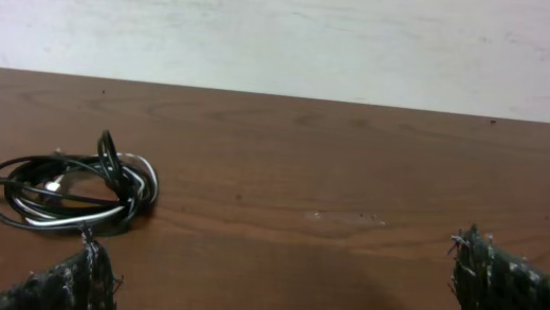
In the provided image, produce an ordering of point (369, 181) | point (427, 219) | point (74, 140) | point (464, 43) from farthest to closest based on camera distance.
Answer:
1. point (464, 43)
2. point (74, 140)
3. point (369, 181)
4. point (427, 219)

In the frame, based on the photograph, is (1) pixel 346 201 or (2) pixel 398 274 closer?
(2) pixel 398 274

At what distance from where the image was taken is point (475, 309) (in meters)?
0.079

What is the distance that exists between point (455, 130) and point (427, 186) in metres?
0.176

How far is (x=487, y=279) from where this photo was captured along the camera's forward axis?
76 millimetres

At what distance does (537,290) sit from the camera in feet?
0.213

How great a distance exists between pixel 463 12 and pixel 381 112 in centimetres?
18.8

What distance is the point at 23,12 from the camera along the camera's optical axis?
0.565 meters

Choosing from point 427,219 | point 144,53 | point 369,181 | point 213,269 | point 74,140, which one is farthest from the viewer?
point 144,53

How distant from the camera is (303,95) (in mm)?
591

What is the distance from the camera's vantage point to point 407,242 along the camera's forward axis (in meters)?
0.325

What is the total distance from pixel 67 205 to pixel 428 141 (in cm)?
46.1

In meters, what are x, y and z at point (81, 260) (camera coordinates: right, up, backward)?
(-0.047, -0.026, -0.085)

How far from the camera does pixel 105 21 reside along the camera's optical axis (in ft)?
1.836

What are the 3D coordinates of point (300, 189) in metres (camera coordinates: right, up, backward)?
(0.029, -0.039, -0.383)

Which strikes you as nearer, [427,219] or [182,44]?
[427,219]

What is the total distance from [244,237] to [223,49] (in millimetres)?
355

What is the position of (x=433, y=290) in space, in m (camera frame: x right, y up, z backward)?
(0.130, -0.111, -0.281)

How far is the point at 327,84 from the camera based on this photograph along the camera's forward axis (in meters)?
0.576

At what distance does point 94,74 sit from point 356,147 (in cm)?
47.8

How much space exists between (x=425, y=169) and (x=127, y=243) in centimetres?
34.9

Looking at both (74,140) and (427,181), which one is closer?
(427,181)

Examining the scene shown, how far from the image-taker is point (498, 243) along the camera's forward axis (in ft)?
1.080
